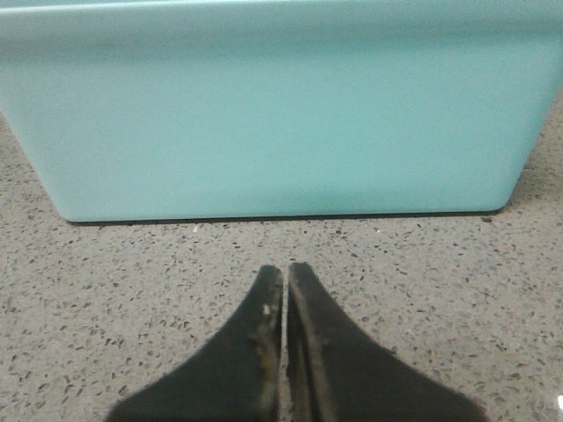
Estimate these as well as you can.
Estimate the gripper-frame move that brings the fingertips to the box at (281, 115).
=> right: 0.1 in, up: 1.5 in, forward: 3.2 in
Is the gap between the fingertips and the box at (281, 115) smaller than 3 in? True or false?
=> false
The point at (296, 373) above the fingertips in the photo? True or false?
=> false
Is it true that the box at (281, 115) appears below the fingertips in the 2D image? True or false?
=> false
